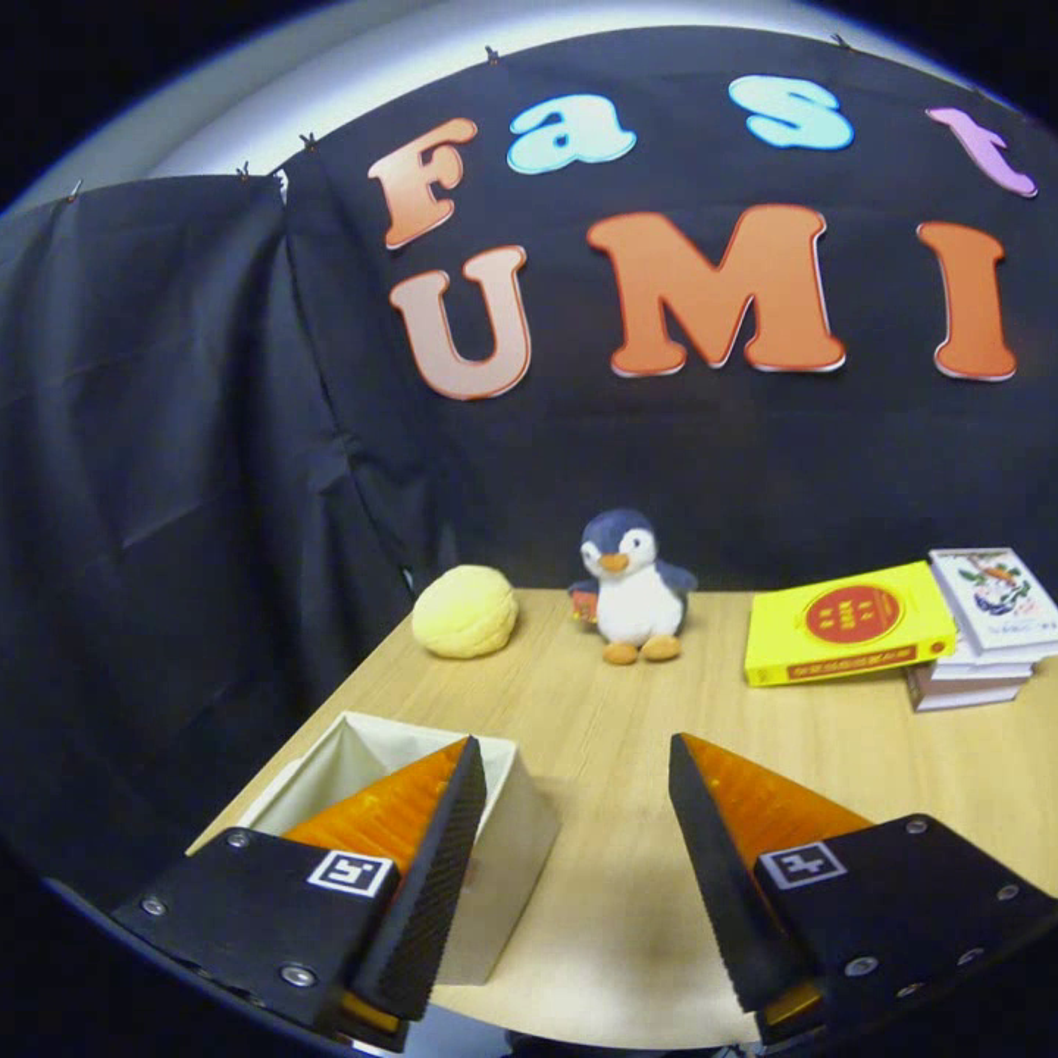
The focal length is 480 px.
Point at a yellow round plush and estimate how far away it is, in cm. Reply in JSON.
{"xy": [460, 612], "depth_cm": 68.4}
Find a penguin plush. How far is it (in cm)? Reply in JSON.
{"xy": [637, 589], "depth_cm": 64.7}
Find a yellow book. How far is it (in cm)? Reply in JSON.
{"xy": [866, 622], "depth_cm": 51.7}
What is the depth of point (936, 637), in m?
0.427
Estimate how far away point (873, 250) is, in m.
0.468
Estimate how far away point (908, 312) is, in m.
0.499
